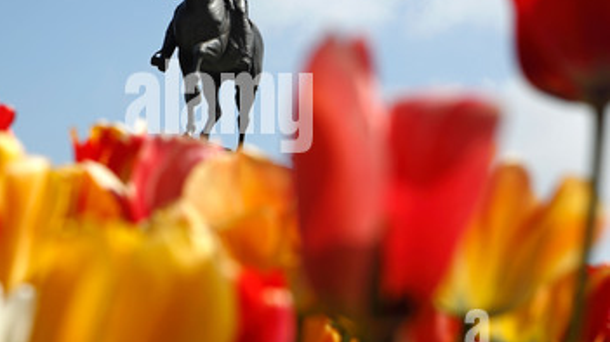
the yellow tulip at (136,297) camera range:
39.2 cm
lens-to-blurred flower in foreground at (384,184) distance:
38.0 cm
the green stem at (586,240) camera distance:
41.1 cm
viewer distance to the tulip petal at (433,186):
38.0 cm
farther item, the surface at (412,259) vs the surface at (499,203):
The surface at (499,203)
